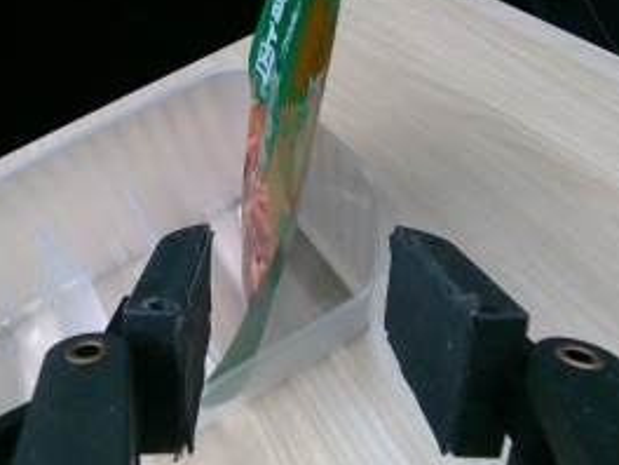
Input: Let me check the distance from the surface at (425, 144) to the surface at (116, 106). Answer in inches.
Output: As the crow flies, the surface at (425, 144) to the surface at (116, 106) is 10.2 in.
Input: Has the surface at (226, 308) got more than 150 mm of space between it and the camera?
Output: yes
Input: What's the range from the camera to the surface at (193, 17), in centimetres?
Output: In this image, the depth of the surface at (193, 17) is roughly 84.6 cm.
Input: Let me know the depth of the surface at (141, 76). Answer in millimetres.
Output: In camera coordinates, the surface at (141, 76) has a depth of 851 mm.
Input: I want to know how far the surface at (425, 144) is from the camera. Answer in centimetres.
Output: The surface at (425, 144) sits 35.0 cm from the camera.
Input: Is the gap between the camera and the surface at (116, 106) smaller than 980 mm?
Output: yes
